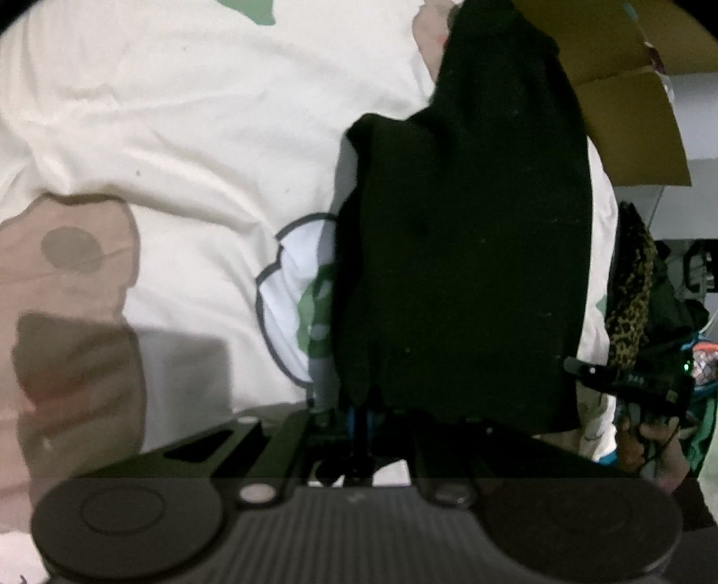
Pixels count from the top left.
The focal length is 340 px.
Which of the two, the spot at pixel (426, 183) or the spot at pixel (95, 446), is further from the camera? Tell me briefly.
the spot at pixel (426, 183)
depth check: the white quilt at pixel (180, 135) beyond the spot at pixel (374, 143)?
no
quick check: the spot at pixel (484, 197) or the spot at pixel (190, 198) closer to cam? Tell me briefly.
Going with the spot at pixel (190, 198).
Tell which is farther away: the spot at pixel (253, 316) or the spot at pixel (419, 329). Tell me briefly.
Probably the spot at pixel (419, 329).
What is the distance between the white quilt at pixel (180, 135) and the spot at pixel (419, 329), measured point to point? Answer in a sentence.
It's about 0.162 m.
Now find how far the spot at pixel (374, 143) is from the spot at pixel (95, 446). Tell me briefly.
Straight line: 0.203 m.
